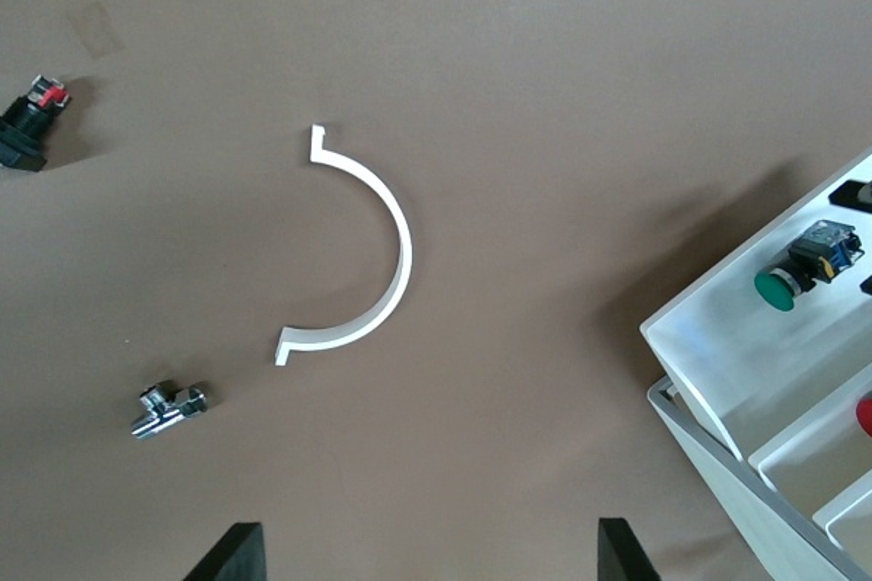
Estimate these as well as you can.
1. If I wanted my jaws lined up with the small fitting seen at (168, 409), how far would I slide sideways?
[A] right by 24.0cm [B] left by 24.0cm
B
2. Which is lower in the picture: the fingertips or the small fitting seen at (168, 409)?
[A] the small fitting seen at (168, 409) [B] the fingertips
B
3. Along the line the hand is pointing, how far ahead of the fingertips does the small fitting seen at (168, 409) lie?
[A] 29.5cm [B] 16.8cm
A
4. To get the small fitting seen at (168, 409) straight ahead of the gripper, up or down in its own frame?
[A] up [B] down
B
